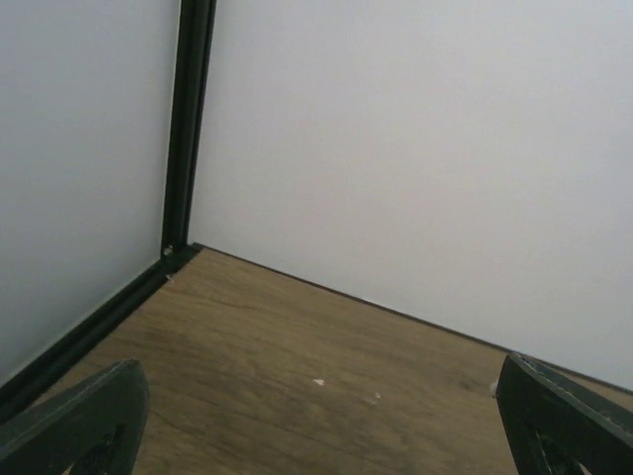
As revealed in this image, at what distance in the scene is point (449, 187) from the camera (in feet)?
1.619

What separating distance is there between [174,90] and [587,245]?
56.1cm

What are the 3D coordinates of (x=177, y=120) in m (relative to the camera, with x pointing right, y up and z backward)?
(-0.188, 0.158, -0.506)

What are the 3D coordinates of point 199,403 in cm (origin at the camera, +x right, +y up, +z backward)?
(-10.8, -14.4, -34.3)

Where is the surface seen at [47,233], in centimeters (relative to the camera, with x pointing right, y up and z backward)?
(-25.6, 0.7, -36.1)

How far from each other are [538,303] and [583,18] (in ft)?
1.137

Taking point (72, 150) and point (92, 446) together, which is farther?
point (72, 150)

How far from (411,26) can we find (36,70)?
365 millimetres

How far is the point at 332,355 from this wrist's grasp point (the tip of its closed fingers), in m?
0.358

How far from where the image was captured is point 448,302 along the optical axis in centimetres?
56.2

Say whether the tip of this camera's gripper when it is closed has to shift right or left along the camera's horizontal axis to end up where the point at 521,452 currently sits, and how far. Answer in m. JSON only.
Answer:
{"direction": "right", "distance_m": 0.044}

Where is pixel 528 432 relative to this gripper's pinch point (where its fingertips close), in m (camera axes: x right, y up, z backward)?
(0.044, -0.007, 0.012)

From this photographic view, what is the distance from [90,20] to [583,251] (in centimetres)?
59.6

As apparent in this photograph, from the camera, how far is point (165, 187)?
1.800 feet

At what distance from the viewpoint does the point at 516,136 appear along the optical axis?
45.3 centimetres

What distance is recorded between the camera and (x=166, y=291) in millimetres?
463

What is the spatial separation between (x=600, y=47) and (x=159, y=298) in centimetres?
55.3

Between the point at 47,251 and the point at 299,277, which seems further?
the point at 299,277

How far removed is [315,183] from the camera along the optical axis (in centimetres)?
53.0

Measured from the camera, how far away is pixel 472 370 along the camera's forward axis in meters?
0.480

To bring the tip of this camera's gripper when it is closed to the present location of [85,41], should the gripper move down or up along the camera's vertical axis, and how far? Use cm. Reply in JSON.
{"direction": "up", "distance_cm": 20.9}

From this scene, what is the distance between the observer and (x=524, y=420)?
8.4 centimetres

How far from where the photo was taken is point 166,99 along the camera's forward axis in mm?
483

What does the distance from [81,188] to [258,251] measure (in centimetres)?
26.4

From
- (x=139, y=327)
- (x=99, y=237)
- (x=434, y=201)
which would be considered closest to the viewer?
(x=139, y=327)

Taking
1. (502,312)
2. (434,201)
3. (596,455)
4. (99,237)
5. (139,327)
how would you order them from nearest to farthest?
1. (596,455)
2. (139,327)
3. (99,237)
4. (434,201)
5. (502,312)

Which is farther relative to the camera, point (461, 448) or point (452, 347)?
point (452, 347)
